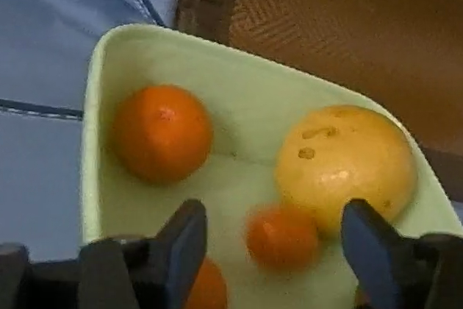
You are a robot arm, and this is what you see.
* **small orange fruit pixel:** <282, 235>
* **pale green bowl position in the image:** <123, 51>
